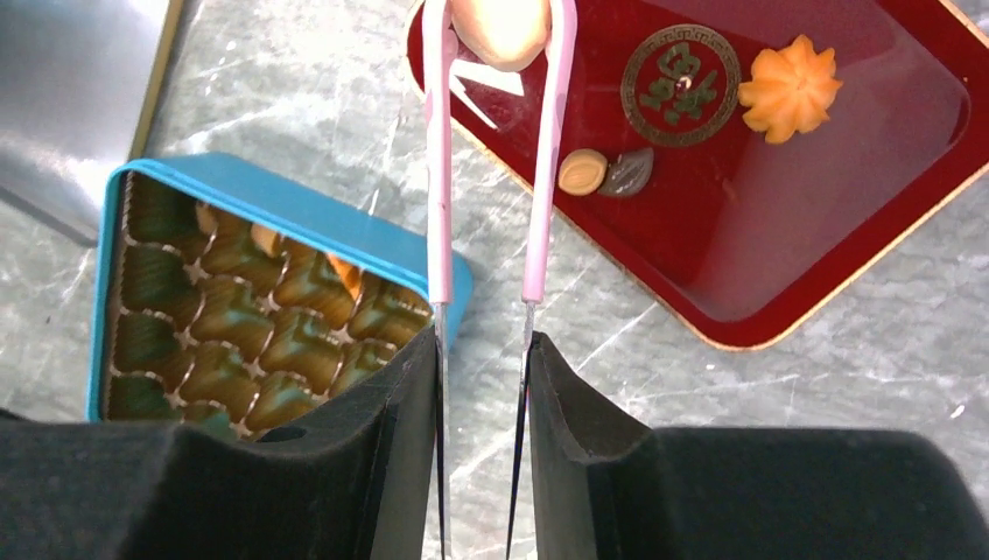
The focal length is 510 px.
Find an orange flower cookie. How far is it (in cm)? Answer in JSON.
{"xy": [787, 93], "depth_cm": 22.3}
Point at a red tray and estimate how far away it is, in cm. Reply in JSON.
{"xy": [757, 224], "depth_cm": 25.5}
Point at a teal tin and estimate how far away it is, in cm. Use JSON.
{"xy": [235, 187], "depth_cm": 25.6}
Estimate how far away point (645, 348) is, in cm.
28.7
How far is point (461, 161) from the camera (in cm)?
27.3
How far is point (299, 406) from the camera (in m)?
0.31
